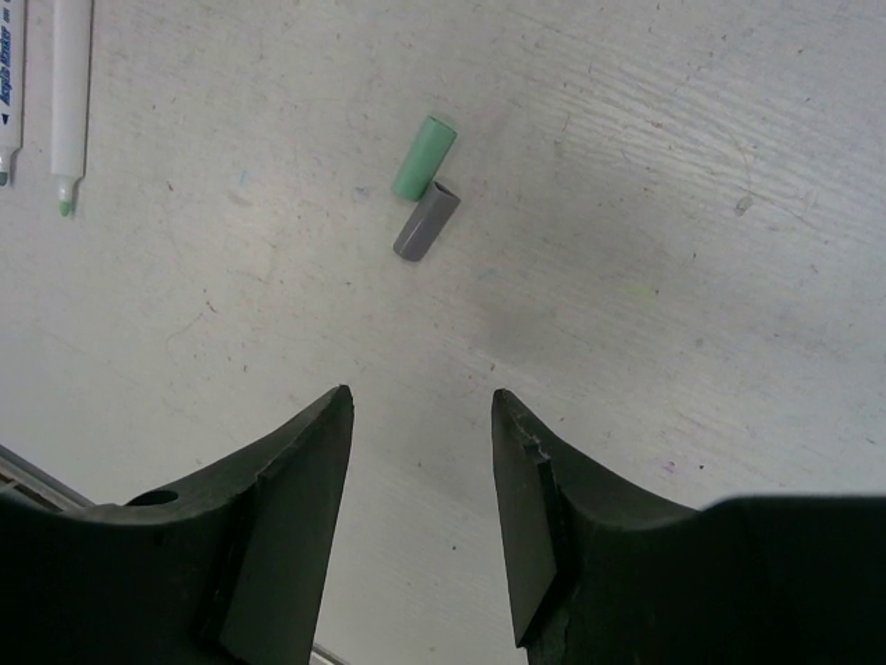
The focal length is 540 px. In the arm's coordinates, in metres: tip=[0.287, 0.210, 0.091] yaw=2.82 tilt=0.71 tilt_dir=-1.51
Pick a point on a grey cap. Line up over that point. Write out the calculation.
Grey cap: pixel (438, 204)
Going straight down, the gripper lands at: (486, 339)
Gap right in the picture ~ -0.018 m
Gap up in the picture ~ 0.053 m
Picture right, in the arm's axes = (cos(yaw), sin(yaw)) = (cos(2.82), sin(2.82)) = (-0.949, 0.316)
Picture up, in the arm's axes = (-sin(yaw), cos(yaw)) = (-0.316, -0.949)
Move = gap right * picture right + gap up * picture up = -0.018 * (-0.949, 0.316) + 0.053 * (-0.316, -0.949) = (0.000, -0.056) m
Goal = tip + move = (0.287, 0.210) + (0.000, -0.056) = (0.287, 0.154) m
Distance to move = sqrt(0.000**2 + (-0.056)**2) = 0.056 m
Lined up before the move (within 0.02 m)? 0.056 >= 0.02, so no
